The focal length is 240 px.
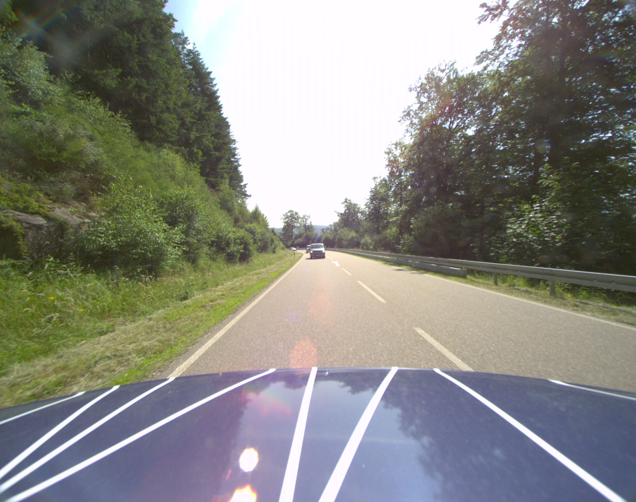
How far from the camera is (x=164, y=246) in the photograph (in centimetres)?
868

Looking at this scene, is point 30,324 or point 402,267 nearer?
point 30,324

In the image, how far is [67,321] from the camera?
4871mm

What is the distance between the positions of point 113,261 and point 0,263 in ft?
7.43

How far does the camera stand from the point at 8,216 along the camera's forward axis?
238 inches

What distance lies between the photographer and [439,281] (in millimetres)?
10435

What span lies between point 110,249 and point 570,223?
18.4 meters

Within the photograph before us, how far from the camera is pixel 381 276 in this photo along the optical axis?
1249 cm

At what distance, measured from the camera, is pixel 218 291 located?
931 cm

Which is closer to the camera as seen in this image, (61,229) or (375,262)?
(61,229)

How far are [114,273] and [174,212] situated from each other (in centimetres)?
448

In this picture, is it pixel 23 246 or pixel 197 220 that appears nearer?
pixel 23 246

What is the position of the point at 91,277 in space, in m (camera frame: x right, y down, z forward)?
(-6.67, 0.79, 6.92)

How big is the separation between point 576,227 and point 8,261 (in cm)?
1759

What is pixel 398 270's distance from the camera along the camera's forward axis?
14.9 metres

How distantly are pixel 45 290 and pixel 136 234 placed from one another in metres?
2.74

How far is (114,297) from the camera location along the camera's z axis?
6577 mm

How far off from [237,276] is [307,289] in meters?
5.34

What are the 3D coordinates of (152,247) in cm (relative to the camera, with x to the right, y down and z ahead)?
(-618, -15, 882)

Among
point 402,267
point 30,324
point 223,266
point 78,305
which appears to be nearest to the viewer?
point 30,324

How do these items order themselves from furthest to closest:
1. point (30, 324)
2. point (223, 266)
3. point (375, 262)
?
point (375, 262) → point (223, 266) → point (30, 324)

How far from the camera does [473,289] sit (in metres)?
8.49

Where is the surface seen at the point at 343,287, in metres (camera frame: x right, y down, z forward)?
(1.02, 1.47, 9.50)
